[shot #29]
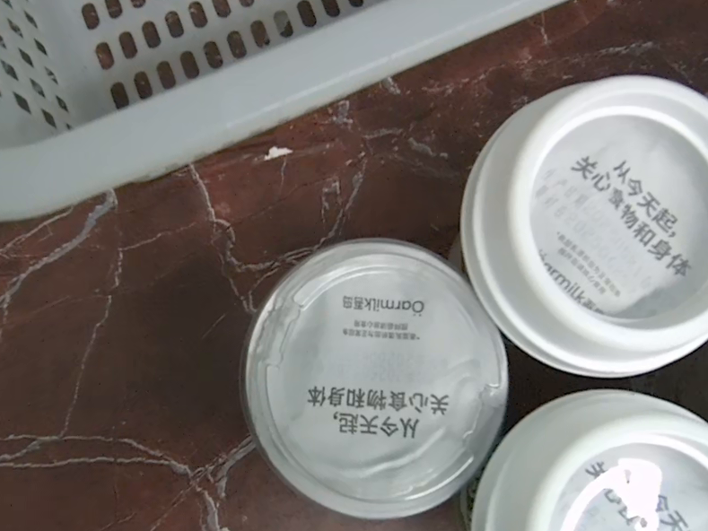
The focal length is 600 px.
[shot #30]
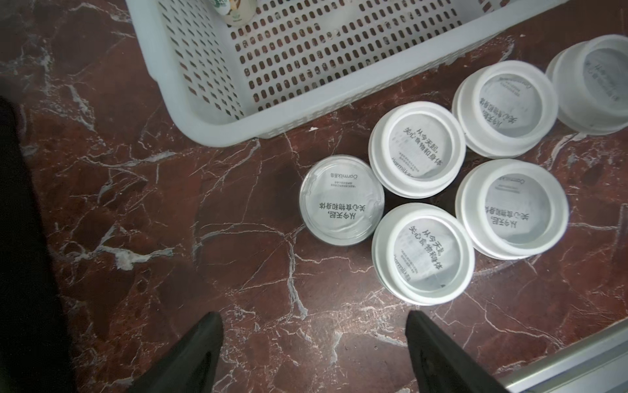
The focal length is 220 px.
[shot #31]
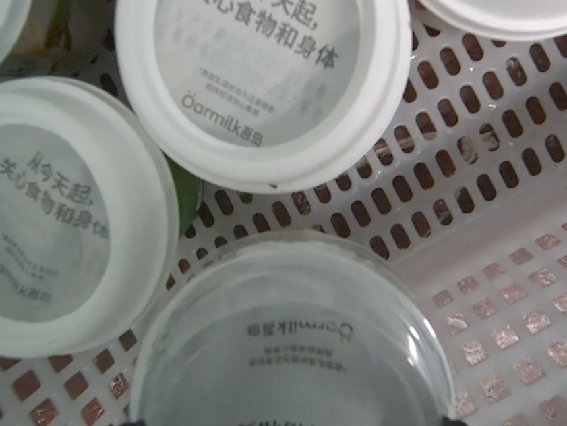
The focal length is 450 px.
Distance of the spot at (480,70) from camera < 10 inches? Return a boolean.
True
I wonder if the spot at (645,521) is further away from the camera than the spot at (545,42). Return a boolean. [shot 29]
False
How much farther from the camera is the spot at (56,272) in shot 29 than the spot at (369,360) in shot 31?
4.9 inches
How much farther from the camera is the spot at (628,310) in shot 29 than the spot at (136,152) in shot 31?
2.1 inches
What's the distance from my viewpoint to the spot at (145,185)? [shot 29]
8.9 inches
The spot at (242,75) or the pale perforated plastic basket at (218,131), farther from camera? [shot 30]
The spot at (242,75)
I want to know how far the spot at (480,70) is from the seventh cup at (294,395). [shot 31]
5.4 inches
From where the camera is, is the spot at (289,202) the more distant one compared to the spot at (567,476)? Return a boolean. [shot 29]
True
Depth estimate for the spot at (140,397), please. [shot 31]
3.8 inches
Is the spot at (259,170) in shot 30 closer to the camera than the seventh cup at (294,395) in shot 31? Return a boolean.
False
